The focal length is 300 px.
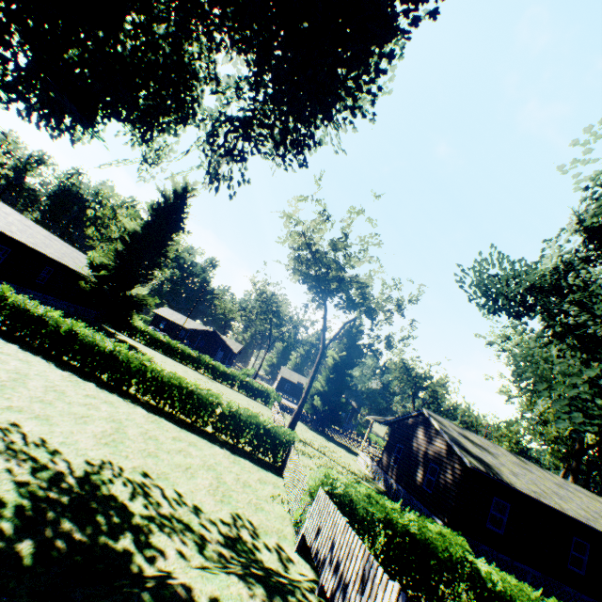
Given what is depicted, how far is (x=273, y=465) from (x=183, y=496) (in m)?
7.89

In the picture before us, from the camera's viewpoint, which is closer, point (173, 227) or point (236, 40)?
point (236, 40)

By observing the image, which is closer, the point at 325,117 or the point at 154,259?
the point at 325,117

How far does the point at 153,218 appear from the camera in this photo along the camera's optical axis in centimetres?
3525

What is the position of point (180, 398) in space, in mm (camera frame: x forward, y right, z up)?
(15523, -6234, -5021)

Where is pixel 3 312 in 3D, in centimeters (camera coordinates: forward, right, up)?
(1543, -1526, -60)

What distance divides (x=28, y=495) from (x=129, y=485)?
7.63ft

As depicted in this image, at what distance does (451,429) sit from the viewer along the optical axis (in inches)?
805

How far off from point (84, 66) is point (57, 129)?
103 inches

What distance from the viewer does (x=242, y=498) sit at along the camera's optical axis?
10281mm

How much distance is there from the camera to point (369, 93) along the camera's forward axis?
1176 centimetres

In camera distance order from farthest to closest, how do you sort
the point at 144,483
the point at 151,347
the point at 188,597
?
the point at 151,347, the point at 144,483, the point at 188,597

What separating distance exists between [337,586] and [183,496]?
4939 mm

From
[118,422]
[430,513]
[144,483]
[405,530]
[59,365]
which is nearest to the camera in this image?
[144,483]

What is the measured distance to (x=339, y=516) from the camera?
7.03 metres

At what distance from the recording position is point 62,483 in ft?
22.0

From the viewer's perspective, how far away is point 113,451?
909cm

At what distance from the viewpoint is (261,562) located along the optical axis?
7391 mm

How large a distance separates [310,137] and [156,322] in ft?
230

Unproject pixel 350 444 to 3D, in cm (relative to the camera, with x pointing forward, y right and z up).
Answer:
(4144, 680, -1975)

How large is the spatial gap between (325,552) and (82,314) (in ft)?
130

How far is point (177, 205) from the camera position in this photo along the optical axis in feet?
115
